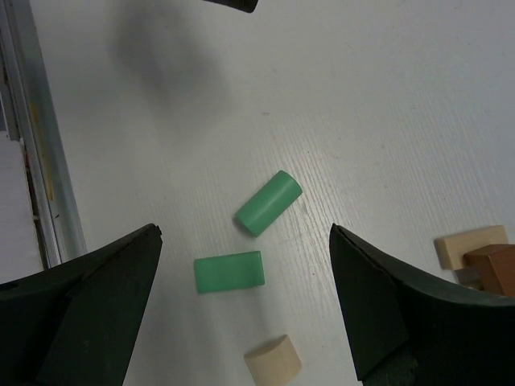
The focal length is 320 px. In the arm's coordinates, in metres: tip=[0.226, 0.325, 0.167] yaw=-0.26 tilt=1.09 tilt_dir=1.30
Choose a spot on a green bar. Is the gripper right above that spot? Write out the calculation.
Green bar: at (238, 271)
Going straight down, the gripper lands at: (246, 248)
Gap right in the image: about -0.007 m
Gap up in the image: about -0.021 m
Image right, in the arm's axes = (cos(yaw), sin(yaw)) = (cos(-0.26), sin(-0.26)) = (0.966, -0.257)
Image up, in the arm's axes = (-sin(yaw), cos(yaw)) = (0.257, 0.966)
Move = gap right * image right + gap up * image up = -0.007 * (0.966, -0.257) + (-0.021) * (0.257, 0.966) = (-0.012, -0.018) m
New position = tip + move = (0.226, 0.325) + (-0.012, -0.018) = (0.214, 0.307) m
Length of the move = sqrt((-0.012)^2 + (-0.018)^2) = 0.022 m
Lined up (within 0.02 m)? 0.022 >= 0.02, so no
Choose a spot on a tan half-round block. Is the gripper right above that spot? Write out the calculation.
Tan half-round block: at (274, 363)
Going straight down, the gripper lands at: (246, 248)
Gap right in the image: about 0.025 m
Gap up in the image: about -0.097 m
Image right, in the arm's axes = (cos(yaw), sin(yaw)) = (cos(-0.26), sin(-0.26)) = (0.966, -0.257)
Image up, in the arm's axes = (-sin(yaw), cos(yaw)) = (0.257, 0.966)
Move = gap right * image right + gap up * image up = 0.025 * (0.966, -0.257) + (-0.097) * (0.257, 0.966) = (-0.001, -0.100) m
New position = tip + move = (0.226, 0.325) + (-0.001, -0.100) = (0.225, 0.225) m
Length of the move = sqrt((-0.001)^2 + (-0.100)^2) = 0.100 m
Lined up (within 0.02 m)? 0.100 >= 0.02, so no
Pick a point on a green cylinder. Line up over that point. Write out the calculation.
Green cylinder: at (282, 190)
Going straight down, the gripper lands at: (246, 248)
Gap right in the image: about 0.031 m
Gap up in the image: about 0.048 m
Image right, in the arm's axes = (cos(yaw), sin(yaw)) = (cos(-0.26), sin(-0.26)) = (0.966, -0.257)
Image up, in the arm's axes = (-sin(yaw), cos(yaw)) = (0.257, 0.966)
Move = gap right * image right + gap up * image up = 0.031 * (0.966, -0.257) + 0.048 * (0.257, 0.966) = (0.042, 0.038) m
New position = tip + move = (0.226, 0.325) + (0.042, 0.038) = (0.268, 0.363) m
Length of the move = sqrt(0.042^2 + 0.038^2) = 0.057 m
Lined up before the move (within 0.02 m)? 0.057 >= 0.02, so no
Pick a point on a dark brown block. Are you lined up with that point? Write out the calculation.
Dark brown block: at (492, 260)
Going straight down, the gripper lands at: (246, 248)
Gap right in the image: about 0.200 m
Gap up in the image: about -0.012 m
Image right, in the arm's axes = (cos(yaw), sin(yaw)) = (cos(-0.26), sin(-0.26)) = (0.966, -0.257)
Image up, in the arm's axes = (-sin(yaw), cos(yaw)) = (0.257, 0.966)
Move = gap right * image right + gap up * image up = 0.200 * (0.966, -0.257) + (-0.012) * (0.257, 0.966) = (0.190, -0.063) m
New position = tip + move = (0.226, 0.325) + (0.190, -0.063) = (0.416, 0.262) m
Length of the move = sqrt(0.190^2 + (-0.063)^2) = 0.200 m
Lined up (within 0.02 m)? 0.200 >= 0.02, so no
